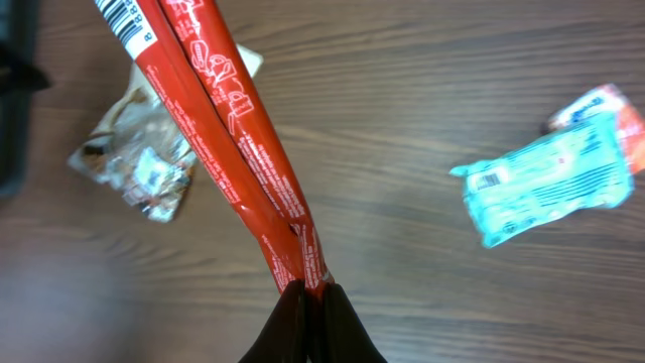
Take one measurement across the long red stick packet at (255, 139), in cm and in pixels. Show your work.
Actual span ~ 1.0 cm
Endpoints: (238, 148), (273, 130)
Span in pixels = sqrt((273 - 238)**2 + (148 - 130)**2) = 39 px
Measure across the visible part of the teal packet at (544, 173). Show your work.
Actual span ~ 6.5 cm
Endpoints: (533, 143), (561, 218)
Span in pixels = sqrt((561 - 533)**2 + (218 - 143)**2) = 80 px
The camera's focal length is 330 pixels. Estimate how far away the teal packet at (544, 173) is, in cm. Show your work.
Distance = focal length * actual span / span in pixels = 330 * 6.5 / 80 = 26.8 cm
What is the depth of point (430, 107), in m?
0.329
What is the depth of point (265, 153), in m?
0.084
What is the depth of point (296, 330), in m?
0.066
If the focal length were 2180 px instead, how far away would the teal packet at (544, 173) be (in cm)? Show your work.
Distance = focal length * actual span / span in pixels = 2180 * 6.5 / 80 = 177.1 cm
